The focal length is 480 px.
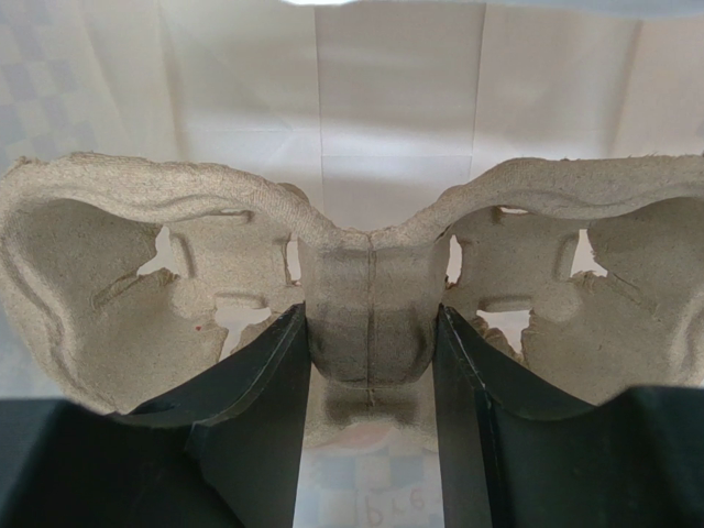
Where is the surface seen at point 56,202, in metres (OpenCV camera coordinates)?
(-0.078, -0.016, 0.127)

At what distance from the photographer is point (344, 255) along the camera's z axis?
0.120m

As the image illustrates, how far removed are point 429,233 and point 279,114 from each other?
0.690 ft

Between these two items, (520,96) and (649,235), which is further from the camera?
(520,96)

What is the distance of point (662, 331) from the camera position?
0.460ft

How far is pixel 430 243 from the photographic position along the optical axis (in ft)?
0.388

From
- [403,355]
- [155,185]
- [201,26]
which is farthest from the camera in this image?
[201,26]

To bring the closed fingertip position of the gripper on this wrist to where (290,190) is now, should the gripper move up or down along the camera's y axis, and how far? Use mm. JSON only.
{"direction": "up", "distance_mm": 34}

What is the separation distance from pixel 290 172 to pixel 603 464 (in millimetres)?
292

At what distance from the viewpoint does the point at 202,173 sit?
10.9cm

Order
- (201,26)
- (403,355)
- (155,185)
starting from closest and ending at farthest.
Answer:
(155,185)
(403,355)
(201,26)

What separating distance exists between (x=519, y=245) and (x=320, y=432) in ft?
0.281

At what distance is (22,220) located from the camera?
0.124 m

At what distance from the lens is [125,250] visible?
0.155 m

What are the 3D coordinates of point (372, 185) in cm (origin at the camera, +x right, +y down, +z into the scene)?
(1.4, -5.2, 31.4)

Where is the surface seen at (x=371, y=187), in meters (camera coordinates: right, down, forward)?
(0.013, -0.051, 0.315)

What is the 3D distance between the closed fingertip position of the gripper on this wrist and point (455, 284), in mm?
32

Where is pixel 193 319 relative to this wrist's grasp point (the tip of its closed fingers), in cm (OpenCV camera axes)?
(-6.4, 0.4, 3.0)

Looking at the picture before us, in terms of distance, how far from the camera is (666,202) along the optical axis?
0.126 meters

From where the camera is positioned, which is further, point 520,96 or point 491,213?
point 520,96

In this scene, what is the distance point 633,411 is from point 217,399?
0.204ft

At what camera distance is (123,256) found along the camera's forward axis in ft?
0.508

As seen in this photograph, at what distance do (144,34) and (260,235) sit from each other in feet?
0.663

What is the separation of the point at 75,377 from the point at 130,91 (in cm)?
20.4

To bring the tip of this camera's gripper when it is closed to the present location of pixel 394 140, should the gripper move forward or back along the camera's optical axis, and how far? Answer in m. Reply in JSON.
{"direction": "forward", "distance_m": 0.152}

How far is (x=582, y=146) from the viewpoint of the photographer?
0.298 m

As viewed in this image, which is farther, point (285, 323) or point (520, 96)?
point (520, 96)
